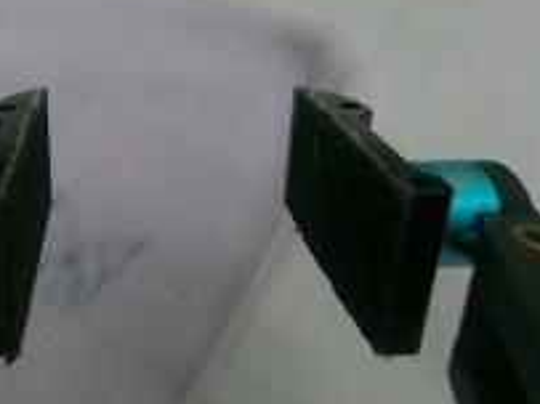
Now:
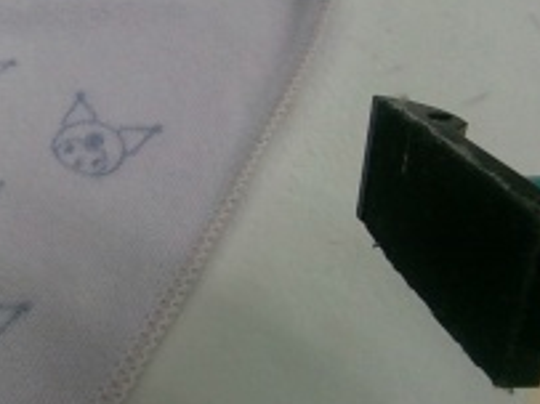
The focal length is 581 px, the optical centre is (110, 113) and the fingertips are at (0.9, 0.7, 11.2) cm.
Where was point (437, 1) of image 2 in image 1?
[471, 78]
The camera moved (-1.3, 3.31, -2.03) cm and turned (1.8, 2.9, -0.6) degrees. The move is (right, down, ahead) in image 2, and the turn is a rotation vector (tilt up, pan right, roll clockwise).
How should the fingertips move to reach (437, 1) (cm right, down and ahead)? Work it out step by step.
In image 1: (471, 78)
Lens distortion: small
Without the rotation = (471, 78) rotated by (-1.8, -2.9, 0.6) degrees = (431, 101)
Shift in y = 101 - 1 = 100 px
Pixels from centre = 101 - 113 = -12 px
Depth = (focal length * move down - pixels from centre * move ahead) / shift = (581 * 3.31 - (-12) * (-2.03)) / 100 = (1923.11 - 24.36) / 100 = 1898.75 / 100 = 19.0 cm
Right of the camera = (x - centre x) * depth / focal length = (437 - 110) * 19.0 / 581 = 10.7 cm
Down from the camera = (y - centre y) * depth / focal length = (1 - 113) * 19.0 / 581 = -3.7 cm
From the fingertips = (right, down, depth) - fingertips = (10.7, -3.7, 19.0) - (0.9, 0.7, 11.2) = (9.8, -4.4, 7.8) cm
Between the fingers? no
